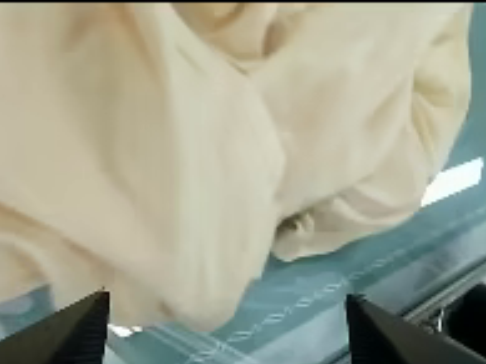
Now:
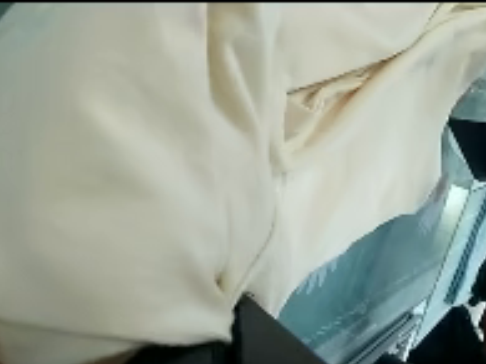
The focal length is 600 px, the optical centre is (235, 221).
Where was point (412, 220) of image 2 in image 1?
[479, 139]
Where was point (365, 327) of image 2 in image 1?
[445, 259]
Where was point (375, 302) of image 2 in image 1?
[451, 232]
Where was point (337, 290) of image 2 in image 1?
hidden
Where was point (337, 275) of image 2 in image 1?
hidden
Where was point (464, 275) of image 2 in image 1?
out of view
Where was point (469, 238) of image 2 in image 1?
out of view
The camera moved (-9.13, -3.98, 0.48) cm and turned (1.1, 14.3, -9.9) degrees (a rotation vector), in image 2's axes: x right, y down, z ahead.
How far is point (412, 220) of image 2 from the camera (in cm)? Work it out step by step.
In image 1: (479, 139)
Lens distortion: small
Corrected for the turn = (479, 139) rotated by (-1.1, -14.3, 9.9) degrees = (326, 184)
Shift in x = 326 - 412 = -86 px
Pixels from centre = 326 - 235 = 91 px
Depth = (focal length * move right - pixels from centre * move ahead) / shift = (600 * (-9.13) - 91 * 0.48) / (-86) = (-5478 - 43.68) / (-86) = -5521.68 / (-86) = 64.2 cm
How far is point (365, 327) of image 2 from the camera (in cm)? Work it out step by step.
In image 1: (445, 259)
Lens distortion: small
Corrected for the turn = (445, 259) rotated by (-1.1, -14.3, 9.9) degrees = (278, 290)
Shift in x = 278 - 365 = -87 px
Pixels from centre = 278 - 235 = 43 px
Depth = (focal length * move right - pixels from centre * move ahead) / shift = (600 * (-9.13) - 43 * 0.48) / (-87) = (-5478 - 20.64) / (-87) = -5498.64 / (-87) = 63.2 cm
